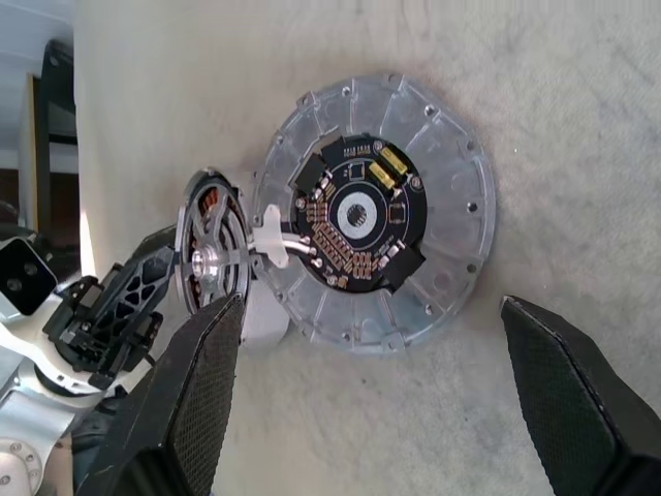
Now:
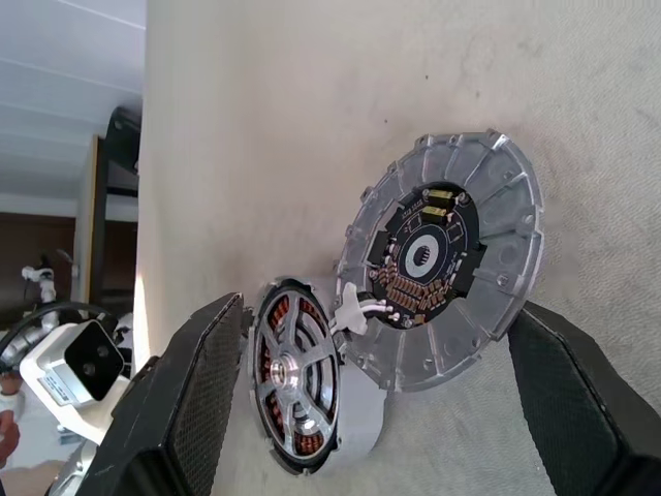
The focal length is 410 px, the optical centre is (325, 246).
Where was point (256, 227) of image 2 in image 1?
[188, 134]
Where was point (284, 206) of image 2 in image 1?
[212, 106]
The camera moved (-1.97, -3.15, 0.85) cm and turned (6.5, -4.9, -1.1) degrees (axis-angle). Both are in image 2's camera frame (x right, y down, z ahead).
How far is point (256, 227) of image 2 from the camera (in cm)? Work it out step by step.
In image 1: (188, 134)
Lens distortion: small
Corrected for the turn = (188, 134) rotated by (-6.5, 4.9, 1.1) degrees = (230, 183)
Disparity in y = 183 - 227 = -44 px
Pixels from centre = 183 - 246 = -63 px
Depth = (focal length · move down - pixels from centre · move ahead) / disparity = (410 · (-3.15) - (-63) · 0.85) / (-44) = (-1291.5 - (-53.55)) / (-44) = -1237.95 / (-44) = 28.1 cm
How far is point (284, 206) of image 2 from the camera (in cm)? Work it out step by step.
In image 1: (212, 106)
Lens distortion: small
Corrected for the turn = (212, 106) rotated by (-6.5, 4.9, 1.1) degrees = (254, 157)
Disparity in y = 157 - 206 = -49 px
Pixels from centre = 157 - 246 = -89 px
Depth = (focal length · move down - pixels from centre · move ahead) / disparity = (410 · (-3.15) - (-89) · 0.85) / (-49) = (-1291.5 - (-75.65)) / (-49) = -1215.85 / (-49) = 24.8 cm
